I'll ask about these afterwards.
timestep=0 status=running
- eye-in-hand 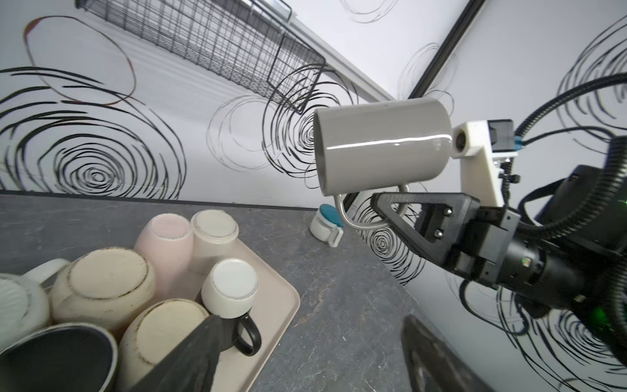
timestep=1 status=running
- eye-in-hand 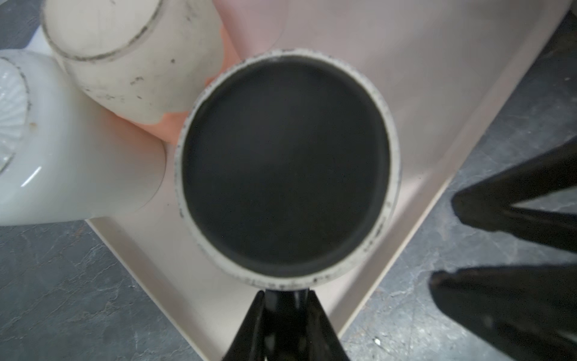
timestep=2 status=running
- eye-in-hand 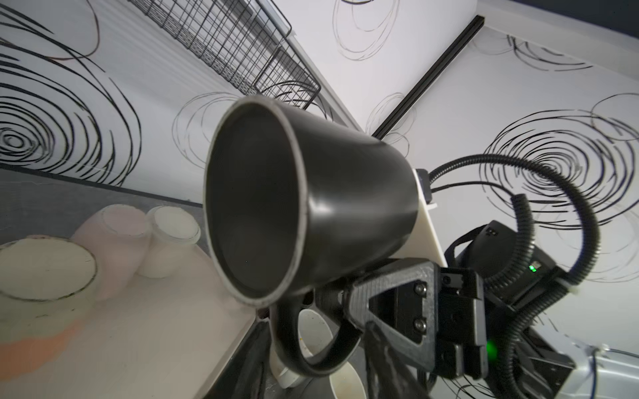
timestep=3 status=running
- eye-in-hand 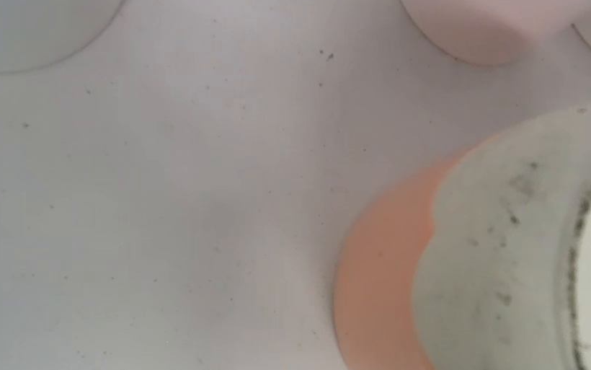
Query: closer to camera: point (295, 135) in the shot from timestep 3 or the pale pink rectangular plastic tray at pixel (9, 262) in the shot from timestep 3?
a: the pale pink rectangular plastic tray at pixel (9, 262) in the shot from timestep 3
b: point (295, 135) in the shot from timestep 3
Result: a: the pale pink rectangular plastic tray at pixel (9, 262) in the shot from timestep 3
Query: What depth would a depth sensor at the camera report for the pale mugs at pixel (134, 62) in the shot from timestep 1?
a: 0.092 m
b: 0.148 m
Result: a: 0.092 m
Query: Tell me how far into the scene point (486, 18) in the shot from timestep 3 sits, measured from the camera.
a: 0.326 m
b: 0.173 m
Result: b: 0.173 m
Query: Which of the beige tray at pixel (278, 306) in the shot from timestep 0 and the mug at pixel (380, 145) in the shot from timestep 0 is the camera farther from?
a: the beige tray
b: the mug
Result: a: the beige tray
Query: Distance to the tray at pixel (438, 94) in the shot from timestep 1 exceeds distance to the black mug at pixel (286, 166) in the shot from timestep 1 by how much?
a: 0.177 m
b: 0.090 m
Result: b: 0.090 m
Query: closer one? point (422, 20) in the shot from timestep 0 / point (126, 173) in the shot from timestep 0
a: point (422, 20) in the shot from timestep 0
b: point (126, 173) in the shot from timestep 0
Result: b: point (126, 173) in the shot from timestep 0
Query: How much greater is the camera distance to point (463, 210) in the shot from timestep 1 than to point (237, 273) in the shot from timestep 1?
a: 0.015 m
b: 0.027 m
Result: b: 0.027 m
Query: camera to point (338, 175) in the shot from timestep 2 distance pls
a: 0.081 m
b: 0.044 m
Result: a: 0.081 m
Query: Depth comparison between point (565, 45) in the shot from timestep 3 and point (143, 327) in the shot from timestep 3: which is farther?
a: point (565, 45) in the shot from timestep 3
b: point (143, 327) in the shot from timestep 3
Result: a: point (565, 45) in the shot from timestep 3
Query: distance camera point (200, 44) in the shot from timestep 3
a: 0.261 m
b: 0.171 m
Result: b: 0.171 m
